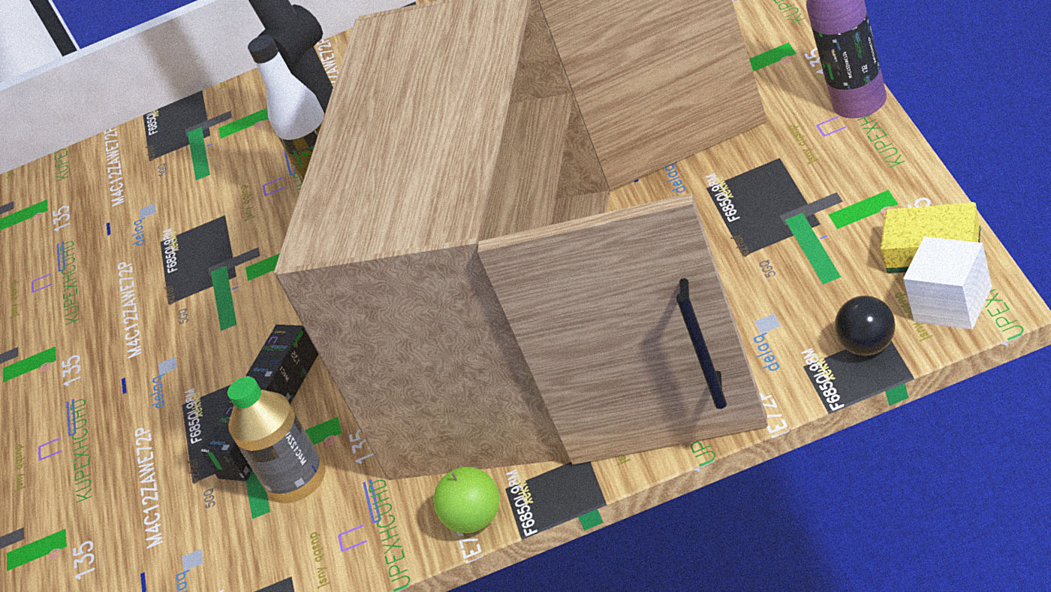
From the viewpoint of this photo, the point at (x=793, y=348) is 183 centimetres away.
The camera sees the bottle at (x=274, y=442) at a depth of 184 centimetres.
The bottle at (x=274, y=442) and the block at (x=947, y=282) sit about 66 centimetres from each other.
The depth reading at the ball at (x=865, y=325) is 175 centimetres.
